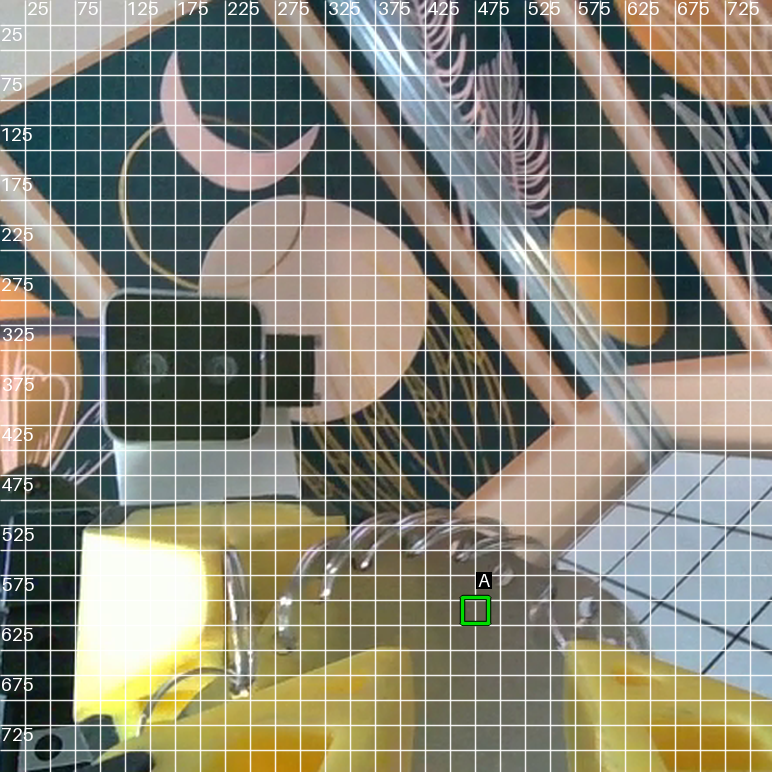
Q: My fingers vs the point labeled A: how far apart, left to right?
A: 0.2 centimeters left
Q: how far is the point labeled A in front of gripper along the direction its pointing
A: Approximately 3.4 centimeters
